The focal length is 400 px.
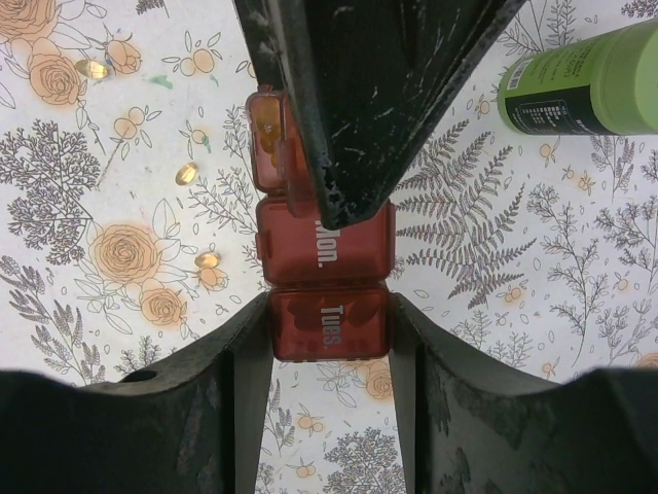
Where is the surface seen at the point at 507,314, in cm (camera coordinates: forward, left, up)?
(31.2, -13.5, -4.9)

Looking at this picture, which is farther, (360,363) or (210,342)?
(360,363)

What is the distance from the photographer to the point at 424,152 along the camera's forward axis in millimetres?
268

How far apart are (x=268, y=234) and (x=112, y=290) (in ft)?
0.636

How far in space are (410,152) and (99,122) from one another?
0.724 ft

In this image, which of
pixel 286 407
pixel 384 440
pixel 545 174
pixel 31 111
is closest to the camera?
pixel 31 111

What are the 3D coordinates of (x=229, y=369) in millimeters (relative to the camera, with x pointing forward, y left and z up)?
(85, 22, -25)

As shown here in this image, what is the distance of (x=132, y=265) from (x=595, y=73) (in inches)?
10.89

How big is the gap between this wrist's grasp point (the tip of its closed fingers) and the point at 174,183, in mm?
152

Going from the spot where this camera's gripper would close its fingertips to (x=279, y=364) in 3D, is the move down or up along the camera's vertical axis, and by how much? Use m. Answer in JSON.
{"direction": "down", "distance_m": 0.063}

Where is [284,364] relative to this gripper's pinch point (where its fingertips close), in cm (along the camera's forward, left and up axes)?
(14.6, 3.4, -6.4)

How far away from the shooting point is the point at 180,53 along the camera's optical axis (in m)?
0.230

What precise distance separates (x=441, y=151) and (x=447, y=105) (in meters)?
0.198

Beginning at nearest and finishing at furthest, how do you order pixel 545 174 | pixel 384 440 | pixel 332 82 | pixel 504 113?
1. pixel 332 82
2. pixel 504 113
3. pixel 545 174
4. pixel 384 440

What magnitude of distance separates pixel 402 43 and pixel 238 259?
0.216 m

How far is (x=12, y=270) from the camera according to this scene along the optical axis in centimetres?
24.8

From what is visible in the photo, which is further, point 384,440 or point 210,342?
point 384,440

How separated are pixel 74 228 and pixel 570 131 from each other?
0.975ft

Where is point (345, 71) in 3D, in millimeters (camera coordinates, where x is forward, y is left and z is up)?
(71, -2, 32)

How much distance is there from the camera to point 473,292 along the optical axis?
0.302 metres

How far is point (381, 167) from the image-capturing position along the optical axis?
0.274ft

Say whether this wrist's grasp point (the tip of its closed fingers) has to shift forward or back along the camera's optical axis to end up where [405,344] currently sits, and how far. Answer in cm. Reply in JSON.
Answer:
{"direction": "back", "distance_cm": 4.2}

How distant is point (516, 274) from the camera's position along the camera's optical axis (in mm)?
303

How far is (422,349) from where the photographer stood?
0.091 m

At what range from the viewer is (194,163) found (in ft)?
0.812

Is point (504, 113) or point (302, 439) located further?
point (302, 439)

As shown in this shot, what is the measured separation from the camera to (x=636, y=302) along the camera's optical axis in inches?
12.90
